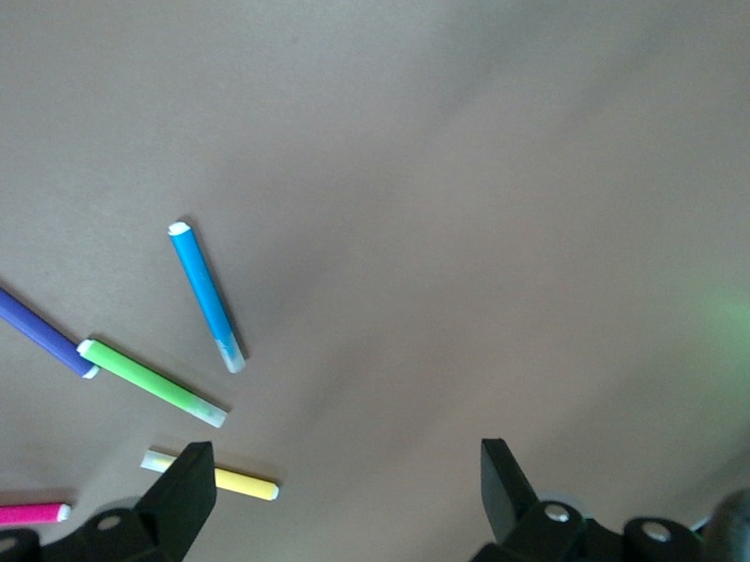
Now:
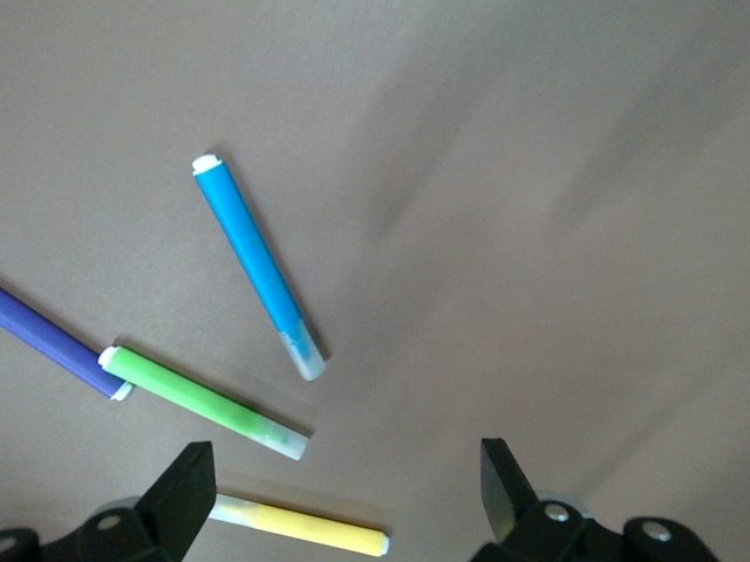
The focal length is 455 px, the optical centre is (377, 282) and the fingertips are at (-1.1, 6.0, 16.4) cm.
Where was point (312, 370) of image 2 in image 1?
[236, 366]
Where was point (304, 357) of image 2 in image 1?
[231, 357]
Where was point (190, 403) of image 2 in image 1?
[143, 383]
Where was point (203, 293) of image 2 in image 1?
[162, 308]
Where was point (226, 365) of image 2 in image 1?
[173, 358]
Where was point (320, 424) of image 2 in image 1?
[237, 403]
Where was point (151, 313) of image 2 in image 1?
[121, 318]
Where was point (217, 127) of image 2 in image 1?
[189, 203]
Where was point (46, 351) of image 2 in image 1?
[35, 339]
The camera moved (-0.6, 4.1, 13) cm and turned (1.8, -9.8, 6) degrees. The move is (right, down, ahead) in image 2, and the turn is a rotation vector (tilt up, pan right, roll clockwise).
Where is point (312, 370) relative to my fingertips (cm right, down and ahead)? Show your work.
Match in image 1: (236, 366)
Lens distortion: small
Corrected for the turn = (236, 366) rotated by (-1.8, 9.8, -6) degrees = (327, 388)
Parallax in y = 388 - 370 = 18 px
Pixels from centre = 388 - 282 = 106 px
Depth = (focal length * move down - pixels from centre * move ahead) / parallax = (455 * 4.1 - 106 * 13) / 18 = (1865.5 - 1378) / 18 = 487.5 / 18 = 27.1 cm
Right of the camera = (x - centre x) * depth / focal length = (312 - 377) * 27.1 / 455 = -3.9 cm
Down from the camera = (y - centre y) * depth / focal length = (370 - 282) * 27.1 / 455 = 5.2 cm
Offset = (right, down, depth) - fingertips = (-3.9, 5.2, 27.1) - (-1.1, 6.0, 16.4) = (-2.8, -0.8, 10.7) cm
If I closed now, would that point be between the fingertips? no
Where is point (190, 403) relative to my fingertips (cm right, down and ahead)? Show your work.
Match in image 1: (143, 383)
Lens distortion: small
Corrected for the turn = (143, 383) rotated by (-1.8, 9.8, -6) degrees = (244, 410)
Parallax in x = 244 - 190 = 54 px
Pixels from centre = 244 - 377 = -133 px
Depth = (focal length * move right - pixels from centre * move ahead) / parallax = (455 * (-0.6) - (-133) * 13) / 54 = (-273 - (-1729)) / 54 = 1456 / 54 = 27.0 cm
Right of the camera = (x - centre x) * depth / focal length = (190 - 377) * 27.0 / 455 = -11.1 cm
Down from the camera = (y - centre y) * depth / focal length = (403 - 282) * 27.0 / 455 = 7.2 cm
Offset = (right, down, depth) - fingertips = (-11.1, 7.2, 27.0) - (-1.1, 6.0, 16.4) = (-10.0, 1.2, 10.6) cm
If I closed now, would that point be between the fingertips? no
